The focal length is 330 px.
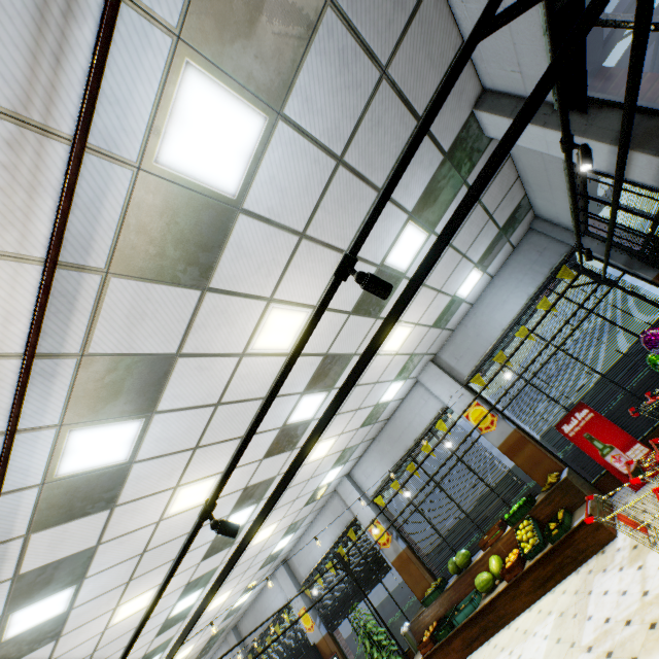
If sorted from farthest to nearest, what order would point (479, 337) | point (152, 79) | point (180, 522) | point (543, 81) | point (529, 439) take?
point (479, 337) → point (529, 439) → point (180, 522) → point (152, 79) → point (543, 81)

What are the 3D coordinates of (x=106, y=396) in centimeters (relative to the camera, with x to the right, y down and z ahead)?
(-234, 71, 346)

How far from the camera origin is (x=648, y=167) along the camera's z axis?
3508 millimetres

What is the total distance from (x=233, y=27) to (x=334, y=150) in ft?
4.47

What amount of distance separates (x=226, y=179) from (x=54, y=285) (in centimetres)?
161

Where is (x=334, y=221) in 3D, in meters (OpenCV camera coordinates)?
(0.06, -1.32, 4.04)

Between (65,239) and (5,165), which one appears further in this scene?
(65,239)

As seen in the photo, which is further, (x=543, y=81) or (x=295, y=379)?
(x=295, y=379)

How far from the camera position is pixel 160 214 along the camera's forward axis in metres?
2.74

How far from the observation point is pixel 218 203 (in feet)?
9.84

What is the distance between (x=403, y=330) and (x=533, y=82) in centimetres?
460

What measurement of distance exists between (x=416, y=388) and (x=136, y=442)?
26.4ft

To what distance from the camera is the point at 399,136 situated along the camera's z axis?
3891 mm

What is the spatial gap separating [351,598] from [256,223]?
508 inches

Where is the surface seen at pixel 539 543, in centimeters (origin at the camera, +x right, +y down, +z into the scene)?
(419, 427, 659)

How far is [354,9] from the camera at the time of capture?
276 cm

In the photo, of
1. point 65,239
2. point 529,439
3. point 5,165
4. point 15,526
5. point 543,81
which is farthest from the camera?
point 529,439

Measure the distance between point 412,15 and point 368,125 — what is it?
0.95 metres

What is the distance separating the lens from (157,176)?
8.41 ft

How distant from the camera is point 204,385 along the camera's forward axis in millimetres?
4301

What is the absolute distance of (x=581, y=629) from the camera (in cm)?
457

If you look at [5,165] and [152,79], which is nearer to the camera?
[5,165]

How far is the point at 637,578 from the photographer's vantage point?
4.42 m
